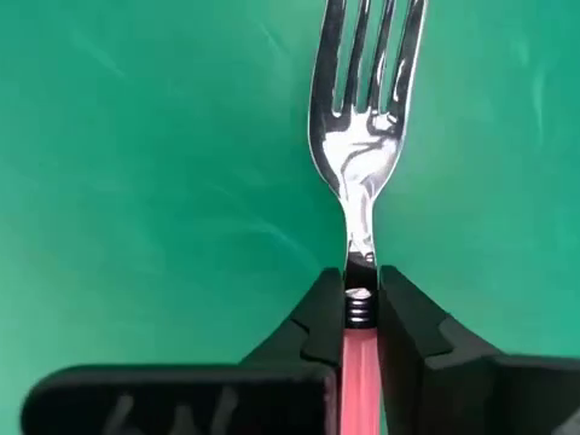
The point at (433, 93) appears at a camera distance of 12 centimeters.
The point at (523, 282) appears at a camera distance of 13 centimeters.
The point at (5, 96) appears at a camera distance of 13 centimeters.
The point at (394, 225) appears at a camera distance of 13 centimeters.
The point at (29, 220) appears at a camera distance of 13 centimeters.
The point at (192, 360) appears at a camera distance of 14 centimeters.
